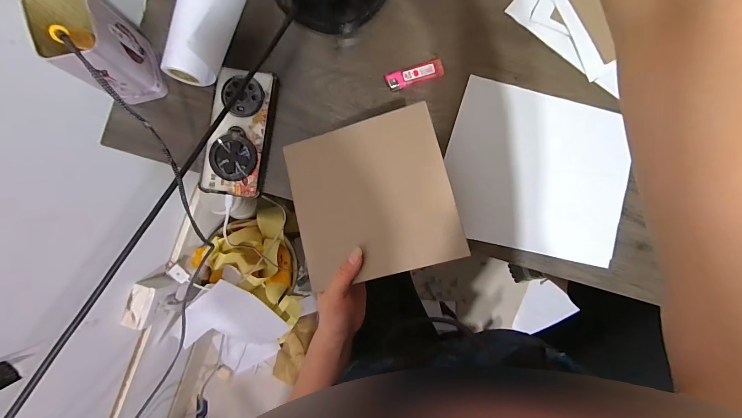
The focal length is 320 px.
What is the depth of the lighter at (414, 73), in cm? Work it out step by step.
Edge pixels: (386, 84), (443, 66)
Real size ≈ 7.9 cm
Size in the image = sqrt((443 - 386)^2 + (84 - 66)^2) = 60 px
Distance from the camera = focal length * real size / size in the image = 320 * 7.9 / 60 = 42.1 cm
